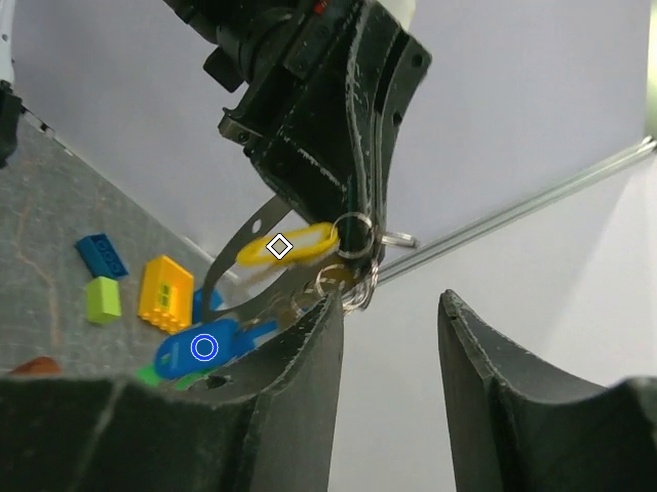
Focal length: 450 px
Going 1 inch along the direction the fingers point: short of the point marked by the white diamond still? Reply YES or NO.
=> YES.
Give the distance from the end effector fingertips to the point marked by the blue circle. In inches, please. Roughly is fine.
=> Around 4 inches.
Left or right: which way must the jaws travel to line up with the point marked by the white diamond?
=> Left.
